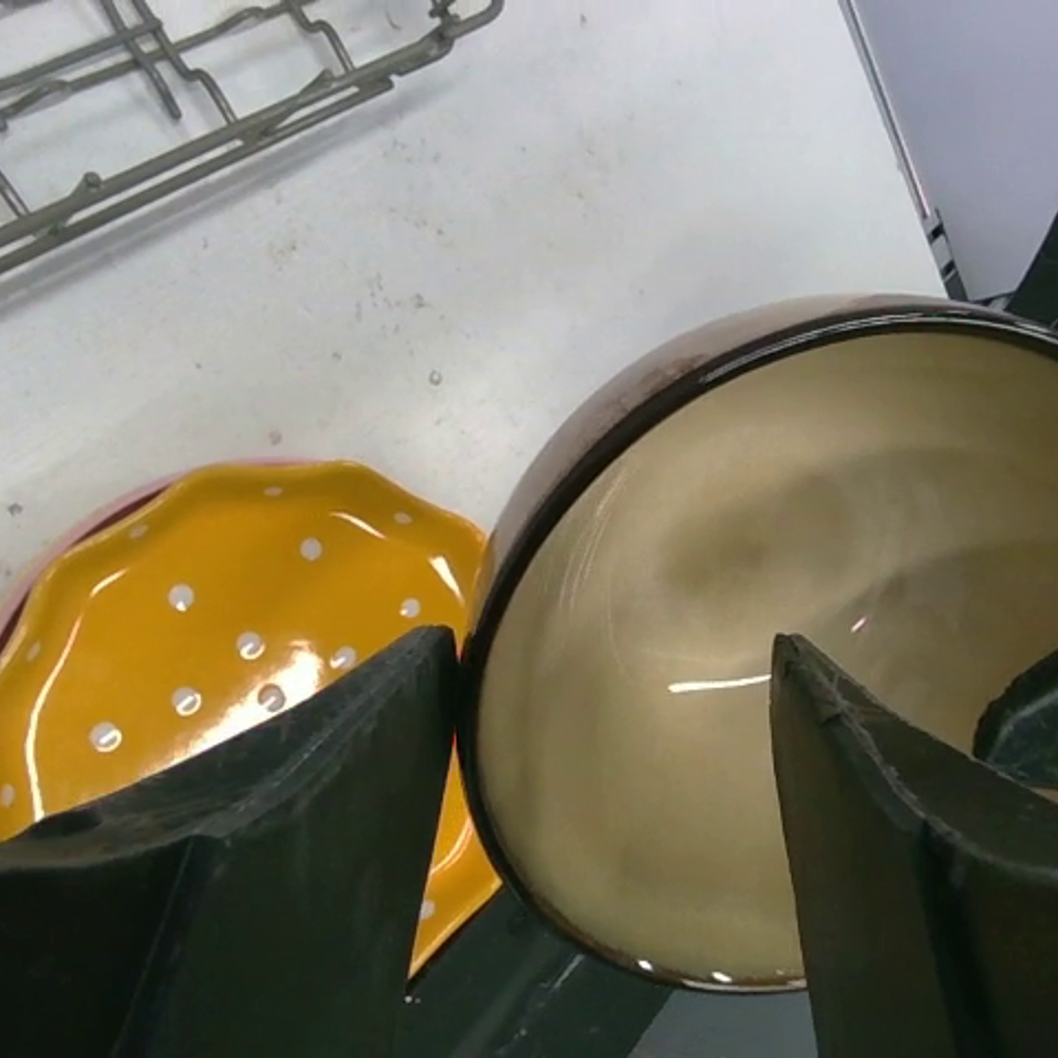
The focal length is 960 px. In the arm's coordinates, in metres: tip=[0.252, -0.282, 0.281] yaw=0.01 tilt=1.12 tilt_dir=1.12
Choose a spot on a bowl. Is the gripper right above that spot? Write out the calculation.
Bowl: pixel (880, 474)
Where the gripper would land: (568, 645)
Error right in the image ≈ 0.040 m
Error up in the image ≈ 0.029 m
Image right, in the arm's axes = (cos(yaw), sin(yaw)) = (cos(0.01), sin(0.01)) = (1.000, 0.010)
Image up, in the arm's axes = (-sin(yaw), cos(yaw)) = (-0.010, 1.000)
Move = error right · image right + error up · image up = 0.040 · (1.000, 0.010) + 0.029 · (-0.010, 1.000) = (0.040, 0.029) m
Goal = tip + move = (0.252, -0.282) + (0.040, 0.029) = (0.292, -0.253) m
Length of the move = √(0.040² + 0.029²) = 0.049 m
Lined up (within 0.02 m)? 0.049 ≥ 0.02, so no
